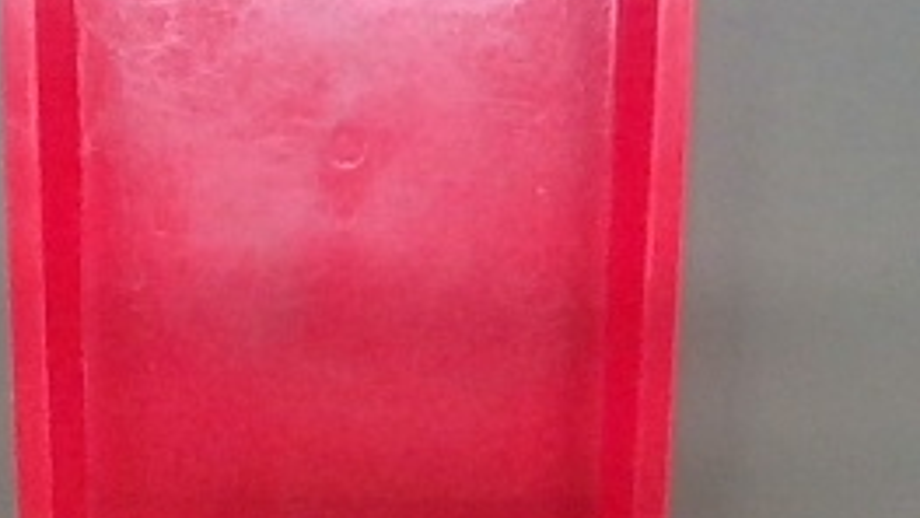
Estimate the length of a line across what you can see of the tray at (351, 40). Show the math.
Real span ≈ 26.2 cm
Edge pixels: (8, 202), (680, 209)
Span in the image = √((680 - 8)² + (209 - 202)²) = 672 px
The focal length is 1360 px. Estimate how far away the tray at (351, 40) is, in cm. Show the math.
Depth = focal length · real span / span in the image = 1360 · 26.2 / 672 = 53.0 cm
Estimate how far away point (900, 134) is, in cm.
55.1
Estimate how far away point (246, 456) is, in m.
0.57
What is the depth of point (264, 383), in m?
0.57
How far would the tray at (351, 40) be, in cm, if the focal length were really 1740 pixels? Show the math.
Depth = focal length · real span / span in the image = 1740 · 26.2 / 672 = 67.8 cm
